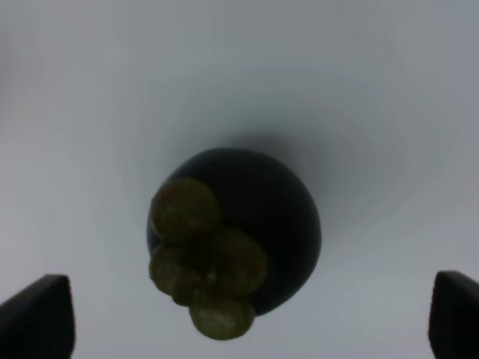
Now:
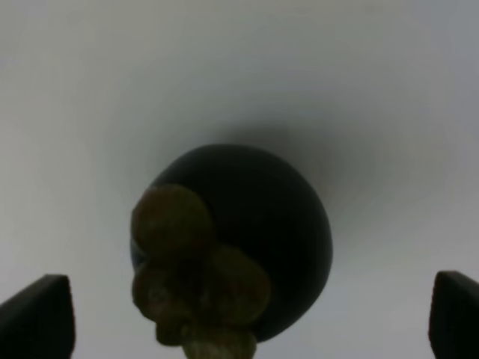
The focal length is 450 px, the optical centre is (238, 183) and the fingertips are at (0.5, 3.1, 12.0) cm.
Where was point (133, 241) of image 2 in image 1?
[152, 225]
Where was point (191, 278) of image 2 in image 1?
[201, 256]
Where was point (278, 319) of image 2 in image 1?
[273, 294]
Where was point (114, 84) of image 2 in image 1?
[134, 97]
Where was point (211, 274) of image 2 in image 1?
[217, 253]
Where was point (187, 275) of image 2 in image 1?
[197, 254]
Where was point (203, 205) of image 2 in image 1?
[213, 195]
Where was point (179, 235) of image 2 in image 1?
[191, 219]
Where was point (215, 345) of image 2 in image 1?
[220, 313]
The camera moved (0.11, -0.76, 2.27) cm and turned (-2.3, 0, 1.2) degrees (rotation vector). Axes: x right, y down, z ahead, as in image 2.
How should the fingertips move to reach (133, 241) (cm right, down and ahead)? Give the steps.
Same point in image 1: (152, 225)
Lens distortion: small
With the camera's turn undone = (152, 225) rotated by (2.3, 0, -1.2) degrees = (153, 209)
Parallax in y = 209 − 241 = -32 px
Pixels from centre = 209 − 183 = 26 px
Depth = (focal length × move down − pixels from centre × move ahead) / parallax = (450 × (-0.76) − 26 × 2.27) / (-32) = (-342 − 59.02) / (-32) = -401.02 / (-32) = 12.5 cm
Right of the camera = (x − centre x) × depth / focal length = (133 − 238) × 12.5 / 450 = -2.9 cm
Down from the camera = (y − centre y) × depth / focal length = (241 − 183) × 12.5 / 450 = 1.6 cm
Offset = (right, down, depth) − fingertips = (-2.9, 1.6, 12.5) − (0.5, 3.1, 12.0) = (-3.4, -1.5, 0.5) cm
Between the fingers? maybe
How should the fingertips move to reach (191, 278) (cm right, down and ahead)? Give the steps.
Same point in image 1: (201, 256)
Lens distortion: small
With the camera's turn undone = (201, 256) rotated by (2.3, 0, -1.2) degrees = (203, 238)
Parallax in y = 238 − 278 = -40 px
Pixels from centre = 238 − 183 = 55 px
Depth = (focal length × move down − pixels from centre × move ahead) / parallax = (450 × (-0.76) − 55 × 2.27) / (-40) = (-342 − 124.85) / (-40) = -466.85 / (-40) = 11.7 cm
Right of the camera = (x − centre x) × depth / focal length = (191 − 238) × 11.7 / 450 = -1.2 cm
Down from the camera = (y − centre y) × depth / focal length = (278 − 183) × 11.7 / 450 = 2.5 cm
Offset = (right, down, depth) − fingertips = (-1.2, 2.5, 11.7) − (0.5, 3.1, 12.0) = (-1.7, -0.6, -0.3) cm
Between the fingers? yes
